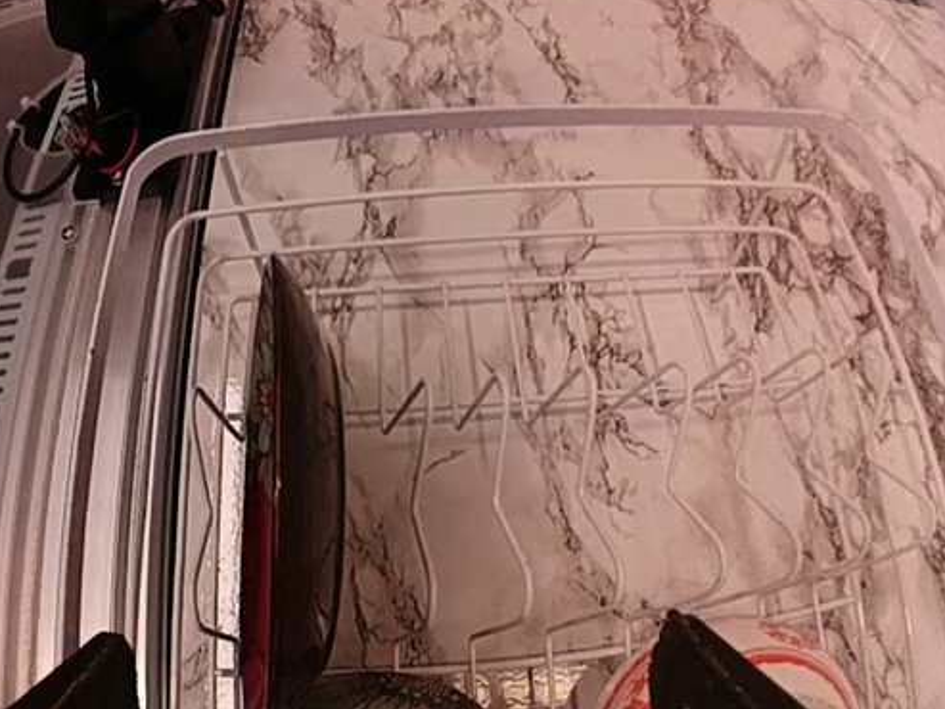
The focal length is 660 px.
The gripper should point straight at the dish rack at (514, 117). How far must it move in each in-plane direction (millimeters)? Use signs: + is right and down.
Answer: +49, -59
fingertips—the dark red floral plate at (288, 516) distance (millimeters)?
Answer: 48
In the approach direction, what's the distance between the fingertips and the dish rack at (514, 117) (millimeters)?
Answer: 186
